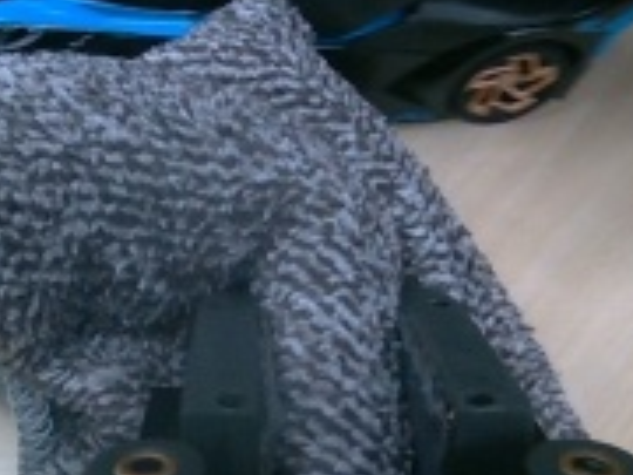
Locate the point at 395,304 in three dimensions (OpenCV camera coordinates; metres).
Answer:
(0.009, 0.008, 0.089)

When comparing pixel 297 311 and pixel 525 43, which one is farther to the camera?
pixel 525 43

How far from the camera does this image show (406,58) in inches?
5.46

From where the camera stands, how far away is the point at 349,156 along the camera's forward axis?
9.7cm

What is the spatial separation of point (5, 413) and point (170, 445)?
62 millimetres

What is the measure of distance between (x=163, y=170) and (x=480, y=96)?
0.280ft

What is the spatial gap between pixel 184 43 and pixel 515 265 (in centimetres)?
7.6

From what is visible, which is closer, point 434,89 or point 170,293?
point 170,293

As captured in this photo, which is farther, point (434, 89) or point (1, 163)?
point (434, 89)

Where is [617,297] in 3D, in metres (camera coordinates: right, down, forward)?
(0.055, 0.011, 0.144)

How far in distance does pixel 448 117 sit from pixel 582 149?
2.9 cm

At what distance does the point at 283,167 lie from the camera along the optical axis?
8.8 centimetres

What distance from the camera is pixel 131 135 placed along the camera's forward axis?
8.2 cm

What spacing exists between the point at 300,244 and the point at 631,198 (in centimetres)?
9.5

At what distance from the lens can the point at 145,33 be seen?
0.411 ft

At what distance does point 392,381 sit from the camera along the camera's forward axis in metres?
0.082

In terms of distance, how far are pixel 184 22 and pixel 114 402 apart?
7.1 centimetres

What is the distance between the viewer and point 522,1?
0.138 m

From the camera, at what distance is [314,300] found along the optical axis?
83 millimetres

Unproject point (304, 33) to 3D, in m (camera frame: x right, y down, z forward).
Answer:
(-0.002, -0.027, 0.104)

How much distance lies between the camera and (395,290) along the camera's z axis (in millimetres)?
90
